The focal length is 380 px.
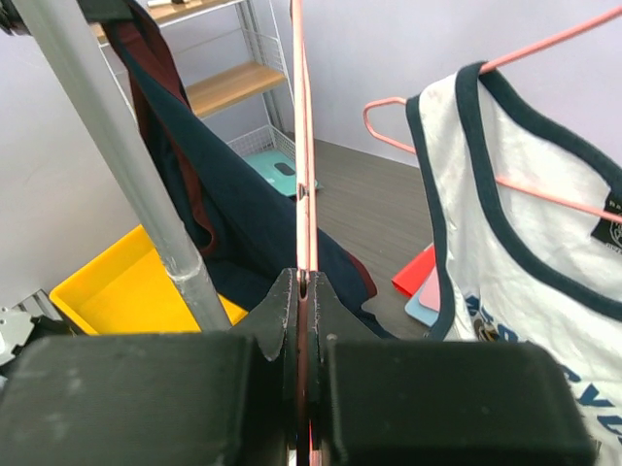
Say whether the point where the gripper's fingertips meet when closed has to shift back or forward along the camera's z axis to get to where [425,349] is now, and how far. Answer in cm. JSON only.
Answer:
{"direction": "back", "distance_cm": 11.6}

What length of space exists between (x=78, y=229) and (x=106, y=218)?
0.199ft

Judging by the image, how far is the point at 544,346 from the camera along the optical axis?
30.2cm

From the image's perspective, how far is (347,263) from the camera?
18.41 inches

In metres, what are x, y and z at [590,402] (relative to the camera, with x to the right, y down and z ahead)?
(0.216, 0.132, 0.293)

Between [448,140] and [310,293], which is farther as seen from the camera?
[448,140]

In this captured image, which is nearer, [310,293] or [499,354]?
[499,354]

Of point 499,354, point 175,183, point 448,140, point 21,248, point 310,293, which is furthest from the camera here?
point 21,248

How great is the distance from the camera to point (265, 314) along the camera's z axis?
9.7cm

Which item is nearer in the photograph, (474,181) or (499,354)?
(499,354)

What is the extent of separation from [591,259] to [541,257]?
0.031 m

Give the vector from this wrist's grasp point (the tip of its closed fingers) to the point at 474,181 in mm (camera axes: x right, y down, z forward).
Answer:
(122, -56, 130)

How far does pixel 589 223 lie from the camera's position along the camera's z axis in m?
0.238

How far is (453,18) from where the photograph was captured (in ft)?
2.092

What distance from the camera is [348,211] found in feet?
2.643

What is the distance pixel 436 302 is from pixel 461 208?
0.299m

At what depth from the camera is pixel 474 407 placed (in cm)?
3.1

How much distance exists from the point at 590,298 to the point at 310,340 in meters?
0.261

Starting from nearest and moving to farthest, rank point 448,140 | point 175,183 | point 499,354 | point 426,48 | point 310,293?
point 499,354 < point 310,293 < point 448,140 < point 175,183 < point 426,48

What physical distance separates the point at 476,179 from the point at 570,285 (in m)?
0.100

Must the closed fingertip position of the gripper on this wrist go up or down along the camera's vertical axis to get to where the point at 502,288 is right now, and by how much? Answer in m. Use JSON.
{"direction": "down", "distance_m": 0.028}

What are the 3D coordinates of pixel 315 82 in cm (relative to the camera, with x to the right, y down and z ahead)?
(0.7, -37.4, 94.2)

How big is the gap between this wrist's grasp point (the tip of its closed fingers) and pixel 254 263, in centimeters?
31.4

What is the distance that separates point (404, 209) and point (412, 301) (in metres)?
0.252

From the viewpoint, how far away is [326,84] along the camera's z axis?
0.923 meters

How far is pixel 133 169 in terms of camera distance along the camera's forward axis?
0.607 ft

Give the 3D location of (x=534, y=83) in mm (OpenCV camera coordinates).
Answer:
(362, -244, 615)
